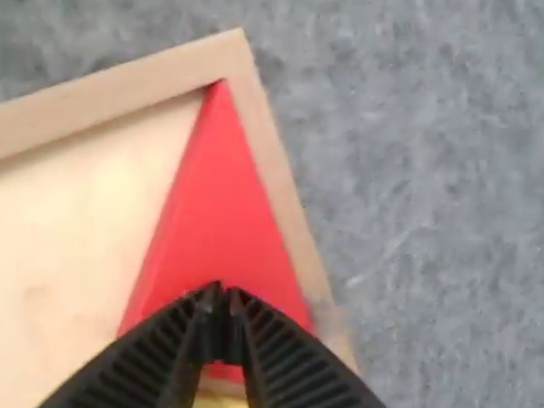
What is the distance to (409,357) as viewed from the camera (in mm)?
171

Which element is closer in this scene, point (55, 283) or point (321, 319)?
point (55, 283)

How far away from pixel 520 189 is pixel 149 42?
153 mm

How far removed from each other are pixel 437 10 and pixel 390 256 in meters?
0.08

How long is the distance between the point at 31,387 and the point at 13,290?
2.2cm

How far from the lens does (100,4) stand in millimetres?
113

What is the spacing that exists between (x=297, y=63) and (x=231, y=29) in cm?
2.2

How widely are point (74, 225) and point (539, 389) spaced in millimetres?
201

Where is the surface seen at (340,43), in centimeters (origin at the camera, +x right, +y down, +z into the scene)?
(2.0, -4.8, 15.0)

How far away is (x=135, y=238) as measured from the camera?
11.7cm

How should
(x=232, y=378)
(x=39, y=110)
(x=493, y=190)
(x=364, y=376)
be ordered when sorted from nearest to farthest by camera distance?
(x=39, y=110) → (x=232, y=378) → (x=364, y=376) → (x=493, y=190)

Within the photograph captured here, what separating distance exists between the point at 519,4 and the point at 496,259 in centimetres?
9.7

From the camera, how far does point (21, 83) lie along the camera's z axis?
0.10 m

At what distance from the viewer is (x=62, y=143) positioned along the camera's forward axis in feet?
0.35

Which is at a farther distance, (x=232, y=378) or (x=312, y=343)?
(x=232, y=378)

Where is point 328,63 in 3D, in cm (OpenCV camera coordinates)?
(1.6, -4.1, 14.8)

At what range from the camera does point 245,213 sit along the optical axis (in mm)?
124

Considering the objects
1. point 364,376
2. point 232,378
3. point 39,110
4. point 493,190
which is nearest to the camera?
point 39,110

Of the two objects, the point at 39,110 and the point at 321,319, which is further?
the point at 321,319

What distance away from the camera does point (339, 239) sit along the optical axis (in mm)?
153

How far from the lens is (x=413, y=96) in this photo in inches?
6.57

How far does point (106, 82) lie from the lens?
0.11 meters

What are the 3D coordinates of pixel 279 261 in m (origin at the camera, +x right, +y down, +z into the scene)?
(0.002, 0.015, 0.130)
